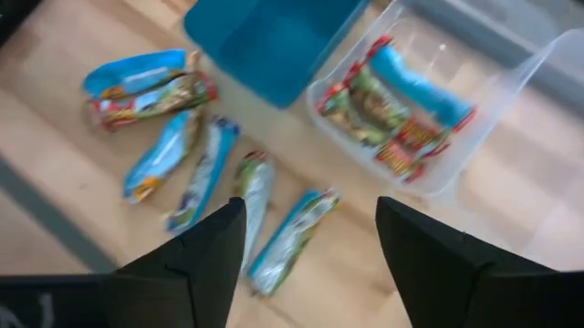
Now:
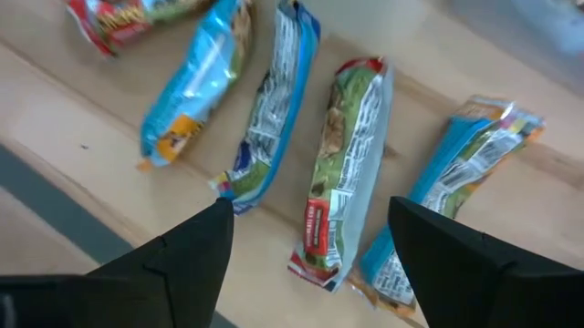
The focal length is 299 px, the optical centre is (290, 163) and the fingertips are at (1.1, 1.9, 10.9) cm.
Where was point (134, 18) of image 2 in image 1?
[128, 115]
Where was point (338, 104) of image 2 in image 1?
[241, 176]
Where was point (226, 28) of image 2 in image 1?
[183, 128]
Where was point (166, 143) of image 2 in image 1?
[138, 190]
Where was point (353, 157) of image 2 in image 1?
[249, 206]
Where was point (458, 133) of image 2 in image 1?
[304, 198]
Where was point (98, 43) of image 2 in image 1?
[103, 126]
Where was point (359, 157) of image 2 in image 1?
[252, 206]
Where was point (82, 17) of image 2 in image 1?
[98, 111]
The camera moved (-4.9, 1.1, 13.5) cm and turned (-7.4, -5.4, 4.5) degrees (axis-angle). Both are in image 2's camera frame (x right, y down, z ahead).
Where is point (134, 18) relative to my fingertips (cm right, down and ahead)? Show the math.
Match in image 1: (128, 115)
Lens distortion: small
With the camera's turn undone = (128, 115) rotated by (7.4, 5.4, -4.5) degrees = (155, 89)
Shift in y = 89 − 18 = 71 px
Pixels from centre = 89 − 163 = -74 px
Depth = (focal length × move down − pixels from centre × move ahead) / shift = (299 × 1.1 − (-74) × 13.5) / 71 = (328.9 − (-999)) / 71 = 1327.9 / 71 = 18.7 cm
Right of the camera ≈ -9.9 cm
Down from the camera ≈ -9.2 cm
Offset = (right, down, depth) − fingertips = (-9.9, -9.2, 18.7) − (1.1, 1.9, 10.9) = (-11.0, -11.1, 7.8) cm
If I closed now, would that point be between the fingertips? no
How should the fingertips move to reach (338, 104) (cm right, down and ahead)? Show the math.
Match in image 1: (241, 176)
Lens distortion: small
With the camera's turn undone = (241, 176) rotated by (7.4, 5.4, -4.5) degrees = (269, 140)
Shift in x = 269 − 338 = -69 px
Pixels from centre = 269 − 290 = -21 px
Depth = (focal length × move right − pixels from centre × move ahead) / shift = (299 × (-4.9) − (-21) × 13.5) / (-69) = (-1465.1 − (-283.5)) / (-69) = -1181.6 / (-69) = 17.1 cm
Right of the camera = (x − centre x) × depth / focal length = (338 − 290) × 17.1 / 299 = 2.7 cm
Down from the camera = (y − centre y) × depth / focal length = (104 − 163) × 17.1 / 299 = -3.4 cm
Offset = (right, down, depth) − fingertips = (2.7, -3.4, 17.1) − (1.1, 1.9, 10.9) = (1.6, -5.3, 6.2) cm
If I closed now, would that point be between the fingertips? no
